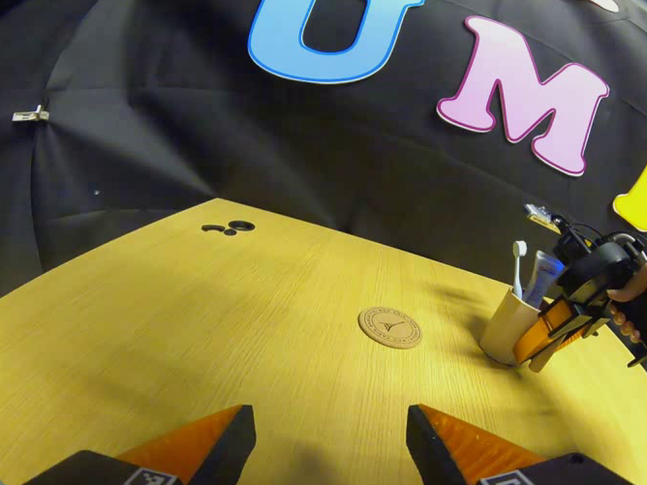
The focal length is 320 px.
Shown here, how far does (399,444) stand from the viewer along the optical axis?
0.657 feet

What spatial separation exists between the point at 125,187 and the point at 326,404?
2.150ft

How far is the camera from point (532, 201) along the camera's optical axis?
557 mm

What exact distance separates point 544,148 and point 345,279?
511mm

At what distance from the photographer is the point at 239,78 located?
21.34 inches

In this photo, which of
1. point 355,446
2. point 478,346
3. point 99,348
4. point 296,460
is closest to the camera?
point 296,460

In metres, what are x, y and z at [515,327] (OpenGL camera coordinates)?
(0.252, -0.121, -0.336)

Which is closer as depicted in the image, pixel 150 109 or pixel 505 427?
pixel 505 427

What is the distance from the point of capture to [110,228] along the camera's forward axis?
600 millimetres

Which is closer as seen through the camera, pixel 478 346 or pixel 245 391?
pixel 245 391

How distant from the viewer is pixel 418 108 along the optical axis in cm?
52.3

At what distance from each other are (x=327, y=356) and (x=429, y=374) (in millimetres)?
119

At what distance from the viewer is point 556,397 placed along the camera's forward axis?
268 millimetres

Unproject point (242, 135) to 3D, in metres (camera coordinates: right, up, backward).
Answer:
(-0.172, 0.263, -0.613)

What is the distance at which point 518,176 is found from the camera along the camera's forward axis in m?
0.540

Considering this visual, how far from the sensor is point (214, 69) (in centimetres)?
53.0

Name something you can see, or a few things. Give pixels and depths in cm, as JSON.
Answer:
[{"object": "cup", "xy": [509, 329], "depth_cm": 34.2}, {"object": "worktop", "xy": [220, 334], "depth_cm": 29.5}, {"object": "coaster", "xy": [389, 326], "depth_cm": 38.1}]

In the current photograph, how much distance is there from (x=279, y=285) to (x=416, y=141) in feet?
1.320
